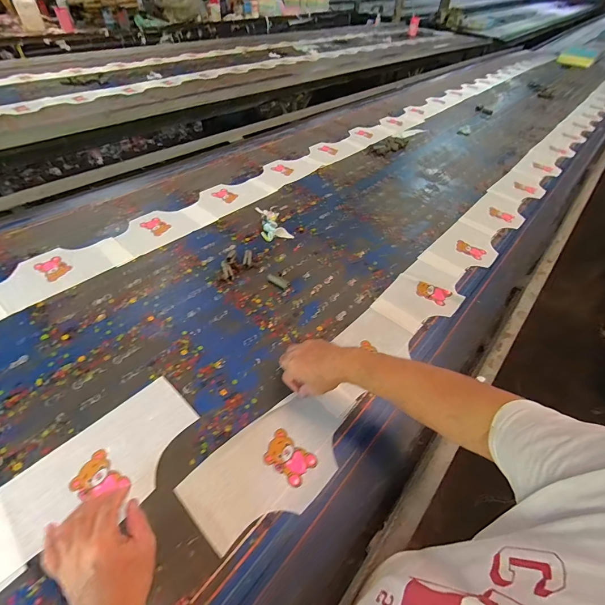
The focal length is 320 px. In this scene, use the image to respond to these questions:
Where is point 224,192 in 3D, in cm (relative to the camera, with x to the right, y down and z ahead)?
(-26.5, -37.5, 108.2)

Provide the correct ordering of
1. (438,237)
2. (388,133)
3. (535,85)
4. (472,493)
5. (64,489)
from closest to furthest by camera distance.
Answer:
1. (472,493)
2. (64,489)
3. (438,237)
4. (388,133)
5. (535,85)

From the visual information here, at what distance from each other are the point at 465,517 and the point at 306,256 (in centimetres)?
67.4

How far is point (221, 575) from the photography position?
1.453 feet

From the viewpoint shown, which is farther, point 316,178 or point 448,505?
point 316,178

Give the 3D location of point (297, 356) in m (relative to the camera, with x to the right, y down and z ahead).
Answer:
(-0.009, 0.097, 0.575)

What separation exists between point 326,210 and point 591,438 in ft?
2.999

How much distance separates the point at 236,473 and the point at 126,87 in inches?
80.02

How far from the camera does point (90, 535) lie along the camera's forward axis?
0.380 meters

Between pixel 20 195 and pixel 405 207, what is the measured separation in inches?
51.19

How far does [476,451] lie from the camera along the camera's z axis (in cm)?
44.9

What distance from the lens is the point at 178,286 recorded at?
0.792 meters

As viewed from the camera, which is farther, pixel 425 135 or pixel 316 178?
pixel 425 135

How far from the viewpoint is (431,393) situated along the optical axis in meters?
0.466

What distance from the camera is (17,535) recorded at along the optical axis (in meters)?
0.448

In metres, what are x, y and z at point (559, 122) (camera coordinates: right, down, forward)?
(1.383, -0.971, 1.709)

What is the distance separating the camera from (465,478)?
0.453 meters

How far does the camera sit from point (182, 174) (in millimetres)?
1169

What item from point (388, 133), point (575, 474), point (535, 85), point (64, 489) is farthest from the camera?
point (535, 85)

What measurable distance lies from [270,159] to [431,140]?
31.61 inches

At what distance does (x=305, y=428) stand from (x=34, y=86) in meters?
2.168

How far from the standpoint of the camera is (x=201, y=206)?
1.033m
